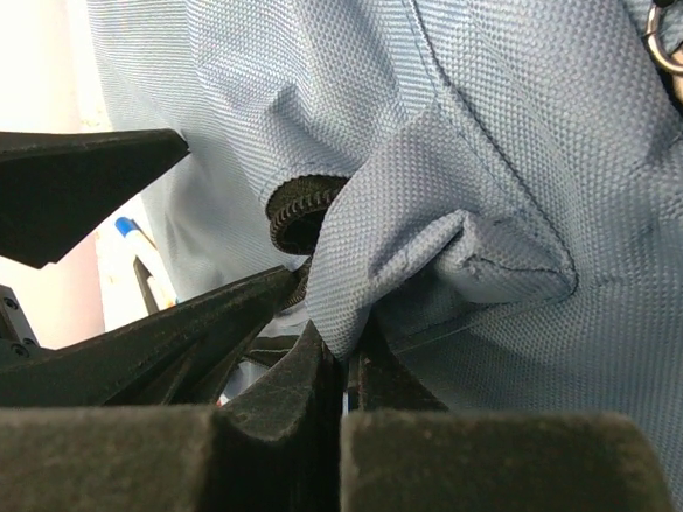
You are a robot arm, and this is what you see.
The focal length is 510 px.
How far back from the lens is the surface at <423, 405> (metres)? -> 0.078 metres
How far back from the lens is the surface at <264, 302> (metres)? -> 0.162 metres
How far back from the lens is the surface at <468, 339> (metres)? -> 0.124 metres
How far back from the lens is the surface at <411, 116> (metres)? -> 0.101 metres
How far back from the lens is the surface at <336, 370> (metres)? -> 0.095 metres
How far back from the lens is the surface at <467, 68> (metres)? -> 0.090 metres
